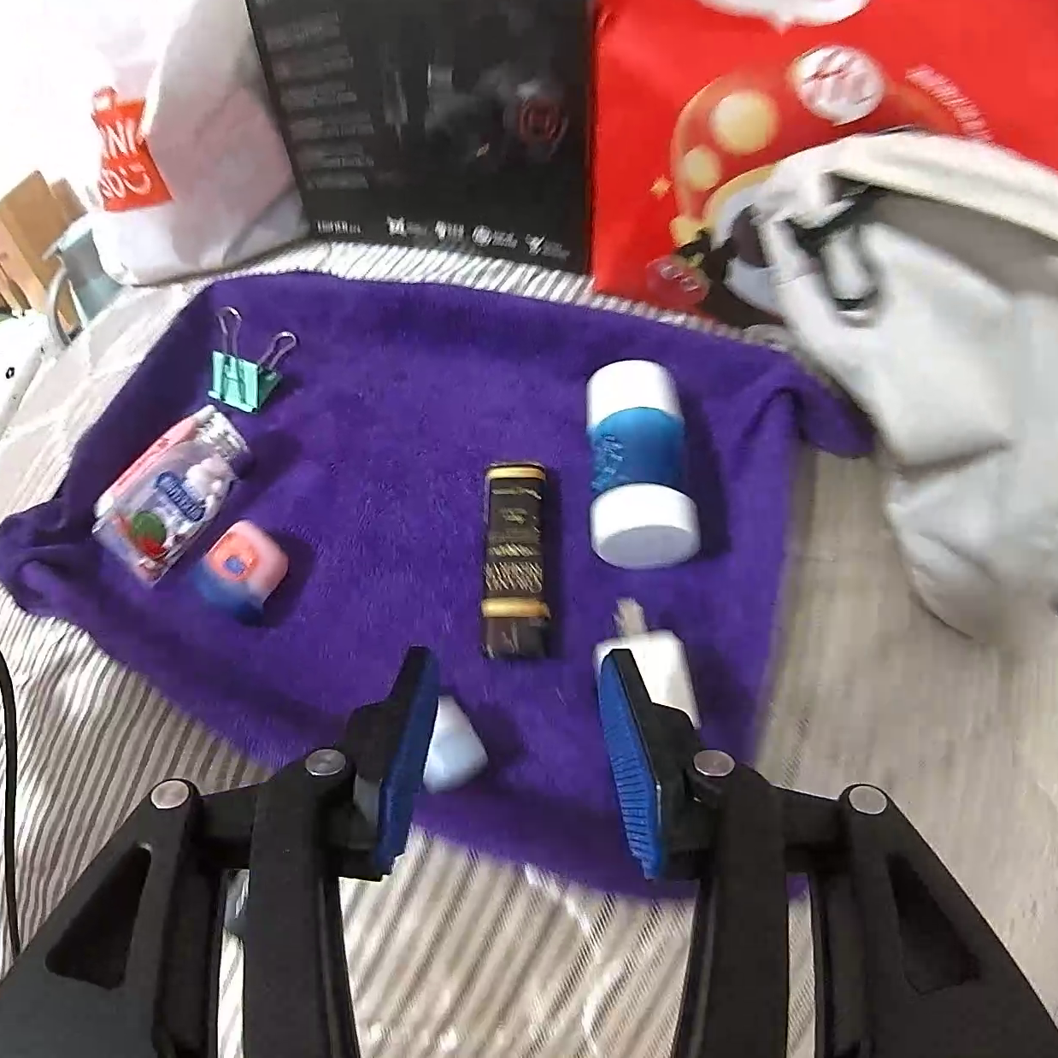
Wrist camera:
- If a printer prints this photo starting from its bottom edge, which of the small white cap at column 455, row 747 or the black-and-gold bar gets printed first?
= the small white cap
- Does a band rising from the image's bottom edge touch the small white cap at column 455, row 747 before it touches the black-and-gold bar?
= yes
